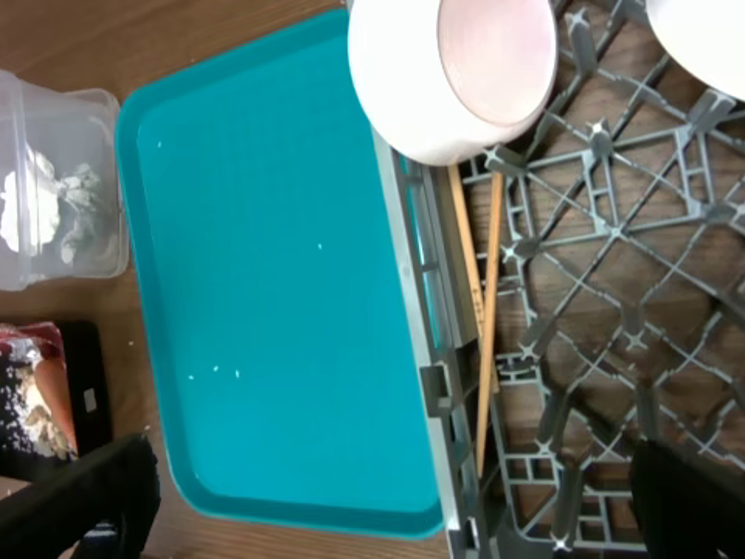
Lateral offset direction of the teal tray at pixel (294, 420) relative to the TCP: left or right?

left

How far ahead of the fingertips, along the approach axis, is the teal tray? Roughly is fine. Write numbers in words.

two hundred seventy-nine millimetres

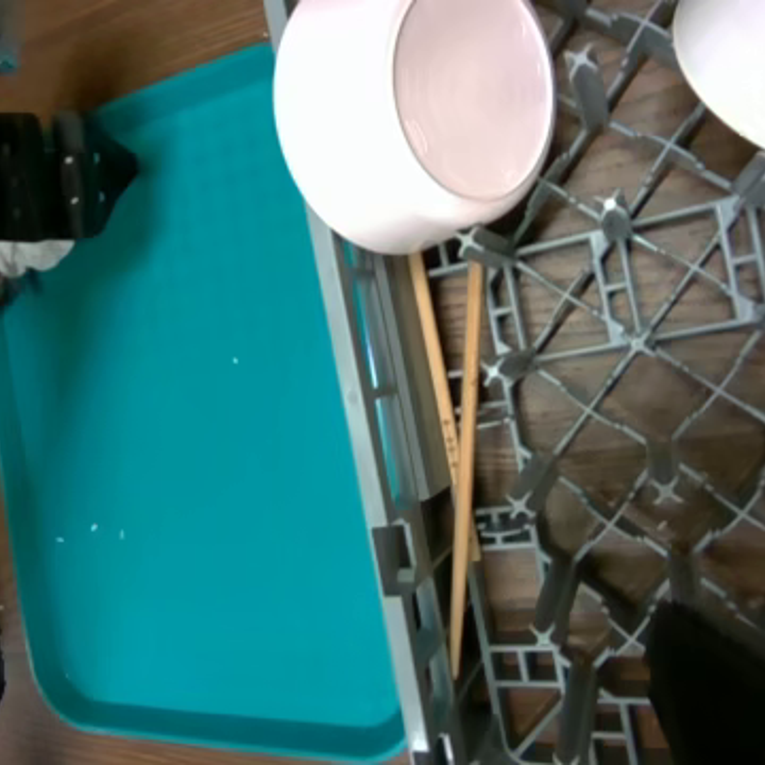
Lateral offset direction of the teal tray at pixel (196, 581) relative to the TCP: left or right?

left

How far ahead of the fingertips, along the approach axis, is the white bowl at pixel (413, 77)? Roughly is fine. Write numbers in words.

one hundred eighty-six millimetres

